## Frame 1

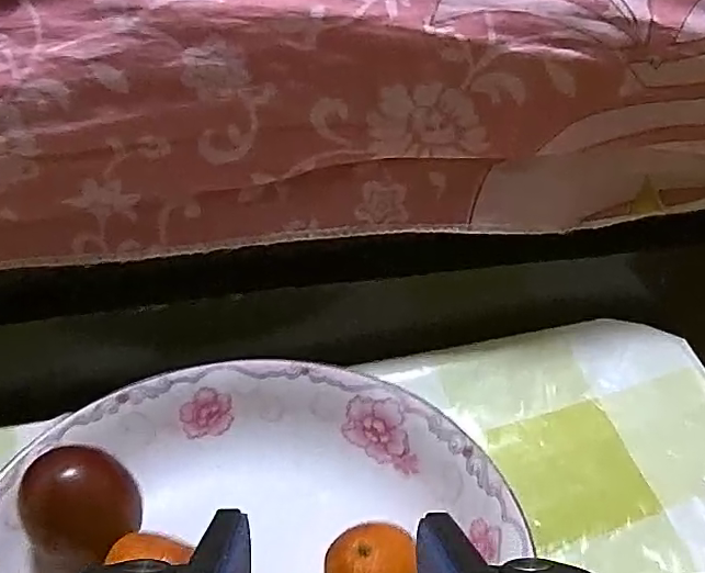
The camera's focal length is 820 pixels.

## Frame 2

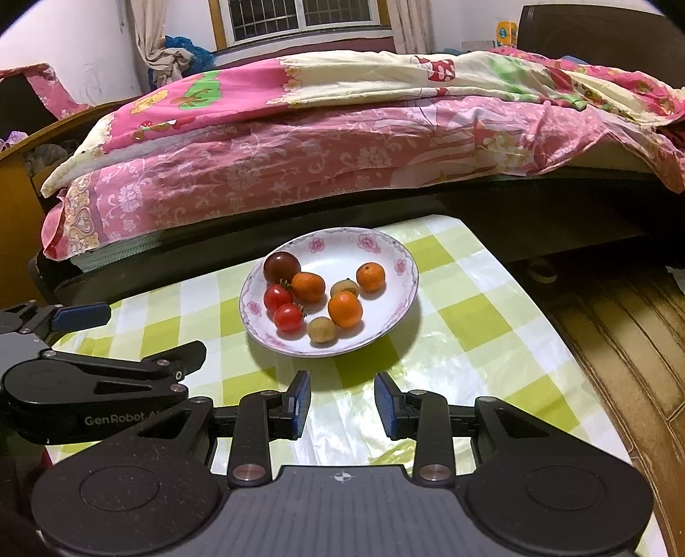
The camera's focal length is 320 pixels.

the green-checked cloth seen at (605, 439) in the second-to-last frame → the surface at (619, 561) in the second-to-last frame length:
5.3 cm
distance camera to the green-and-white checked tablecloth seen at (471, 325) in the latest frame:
29.1 cm
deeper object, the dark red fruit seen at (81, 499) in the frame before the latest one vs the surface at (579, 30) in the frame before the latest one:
the surface at (579, 30) in the frame before the latest one
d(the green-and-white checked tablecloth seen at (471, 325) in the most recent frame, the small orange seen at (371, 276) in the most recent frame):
11.2 cm
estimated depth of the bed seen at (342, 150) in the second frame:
36.3 cm
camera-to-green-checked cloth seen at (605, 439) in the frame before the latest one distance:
29.2 cm
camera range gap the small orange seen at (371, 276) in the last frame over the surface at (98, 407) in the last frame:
23.3 cm
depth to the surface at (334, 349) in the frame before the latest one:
32.9 cm
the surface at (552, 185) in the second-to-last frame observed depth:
31.0 cm
